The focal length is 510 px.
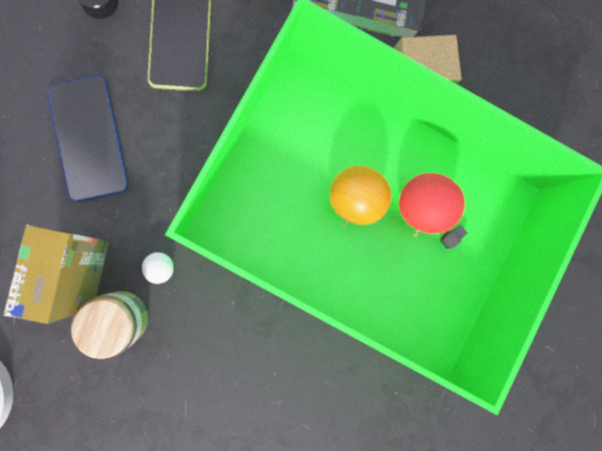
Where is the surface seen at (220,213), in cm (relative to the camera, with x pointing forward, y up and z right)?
(64.4, 1.5, -10.3)

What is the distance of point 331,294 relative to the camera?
0.66m

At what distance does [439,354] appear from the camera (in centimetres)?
67.3

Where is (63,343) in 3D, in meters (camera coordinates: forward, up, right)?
(0.605, -0.146, -0.293)

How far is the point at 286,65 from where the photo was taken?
672 mm

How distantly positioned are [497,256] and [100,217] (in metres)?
0.52

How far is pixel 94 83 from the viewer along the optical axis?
62.6cm

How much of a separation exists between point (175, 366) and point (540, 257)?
0.46 meters

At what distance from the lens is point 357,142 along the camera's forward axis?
2.226 ft

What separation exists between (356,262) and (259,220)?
137 millimetres

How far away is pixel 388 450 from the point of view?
2.154ft

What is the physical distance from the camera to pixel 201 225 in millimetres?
639

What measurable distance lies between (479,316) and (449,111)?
0.27 meters

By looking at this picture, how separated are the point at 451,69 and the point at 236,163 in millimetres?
305

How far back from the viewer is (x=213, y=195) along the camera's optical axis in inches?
25.35

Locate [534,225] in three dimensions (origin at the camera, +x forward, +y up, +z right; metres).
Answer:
(0.676, 0.001, 0.299)

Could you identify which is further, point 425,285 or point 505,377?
point 425,285

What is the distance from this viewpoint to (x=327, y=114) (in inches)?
26.59

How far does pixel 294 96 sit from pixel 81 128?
10.91 inches
